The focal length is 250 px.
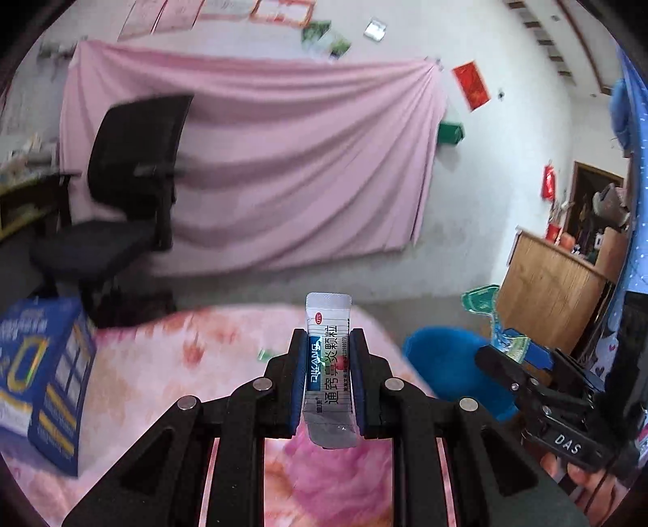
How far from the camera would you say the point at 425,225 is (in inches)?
56.82

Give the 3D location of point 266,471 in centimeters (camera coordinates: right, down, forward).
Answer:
(-4.7, 15.8, 14.8)

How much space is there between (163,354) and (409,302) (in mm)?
1579

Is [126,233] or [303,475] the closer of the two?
[303,475]

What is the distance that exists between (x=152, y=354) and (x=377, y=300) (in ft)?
4.69

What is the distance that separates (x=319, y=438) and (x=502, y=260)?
2553 mm

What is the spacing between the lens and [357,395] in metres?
0.08

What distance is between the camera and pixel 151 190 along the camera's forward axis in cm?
69.1

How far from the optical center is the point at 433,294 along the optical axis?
5.702ft

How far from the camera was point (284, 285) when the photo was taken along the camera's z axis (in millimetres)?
1285

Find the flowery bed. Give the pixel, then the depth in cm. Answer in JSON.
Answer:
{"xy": [169, 364], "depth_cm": 23.8}

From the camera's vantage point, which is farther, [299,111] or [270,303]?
[270,303]

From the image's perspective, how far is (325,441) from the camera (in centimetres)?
8.5

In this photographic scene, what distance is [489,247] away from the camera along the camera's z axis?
1.79 meters

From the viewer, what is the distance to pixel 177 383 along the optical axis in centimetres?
21.6

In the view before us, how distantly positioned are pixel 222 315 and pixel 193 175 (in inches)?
30.14

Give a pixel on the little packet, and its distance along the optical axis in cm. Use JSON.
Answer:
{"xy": [328, 364], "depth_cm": 10.5}

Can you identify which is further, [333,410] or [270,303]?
[270,303]

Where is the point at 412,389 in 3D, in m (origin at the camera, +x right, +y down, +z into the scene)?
(0.028, 0.037, 0.070)
